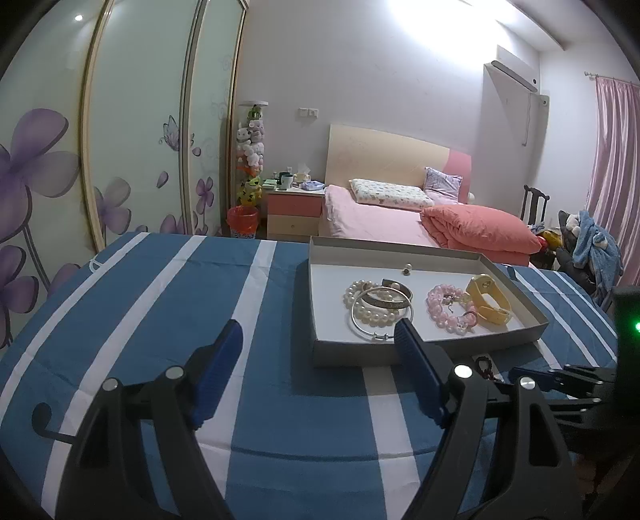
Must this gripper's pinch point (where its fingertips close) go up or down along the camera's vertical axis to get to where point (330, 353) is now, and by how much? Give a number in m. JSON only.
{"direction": "down", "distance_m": 0.042}

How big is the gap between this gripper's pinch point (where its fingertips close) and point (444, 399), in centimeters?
8.0

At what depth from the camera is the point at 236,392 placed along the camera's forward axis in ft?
0.559

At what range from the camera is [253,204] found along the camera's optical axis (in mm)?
2020

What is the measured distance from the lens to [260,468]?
0.117 meters

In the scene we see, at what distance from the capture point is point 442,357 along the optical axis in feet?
0.265

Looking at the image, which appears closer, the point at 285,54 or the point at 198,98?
the point at 198,98

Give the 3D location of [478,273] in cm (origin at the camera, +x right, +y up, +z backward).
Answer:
(29.6, -2.2, -39.0)

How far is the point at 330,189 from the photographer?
1.996 m

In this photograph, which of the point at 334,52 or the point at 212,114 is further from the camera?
the point at 334,52

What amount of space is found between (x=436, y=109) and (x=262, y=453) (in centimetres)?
263.5

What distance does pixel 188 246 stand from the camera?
37.2 centimetres

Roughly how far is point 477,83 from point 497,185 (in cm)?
121.5

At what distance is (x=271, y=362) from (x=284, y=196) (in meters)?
1.805

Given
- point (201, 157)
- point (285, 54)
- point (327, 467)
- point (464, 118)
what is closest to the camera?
point (327, 467)

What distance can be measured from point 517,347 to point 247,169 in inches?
82.31

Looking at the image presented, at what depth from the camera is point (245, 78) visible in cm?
167.2

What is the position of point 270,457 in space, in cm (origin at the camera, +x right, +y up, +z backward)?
(-3.4, -13.4, -12.6)

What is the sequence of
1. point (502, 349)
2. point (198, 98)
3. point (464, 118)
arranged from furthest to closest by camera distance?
point (464, 118) → point (198, 98) → point (502, 349)

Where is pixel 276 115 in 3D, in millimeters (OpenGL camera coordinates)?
(-383, 1279, -1873)

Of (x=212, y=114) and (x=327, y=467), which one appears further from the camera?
(x=212, y=114)

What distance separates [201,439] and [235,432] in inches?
1.04

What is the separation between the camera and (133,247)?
1.139ft

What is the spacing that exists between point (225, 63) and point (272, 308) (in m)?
2.120

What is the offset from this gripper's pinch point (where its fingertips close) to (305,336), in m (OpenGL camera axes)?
(-0.014, -0.041, -0.107)

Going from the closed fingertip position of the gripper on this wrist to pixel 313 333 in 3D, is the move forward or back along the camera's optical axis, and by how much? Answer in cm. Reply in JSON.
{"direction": "forward", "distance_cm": 7.4}

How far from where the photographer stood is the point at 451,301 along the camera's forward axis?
308 mm
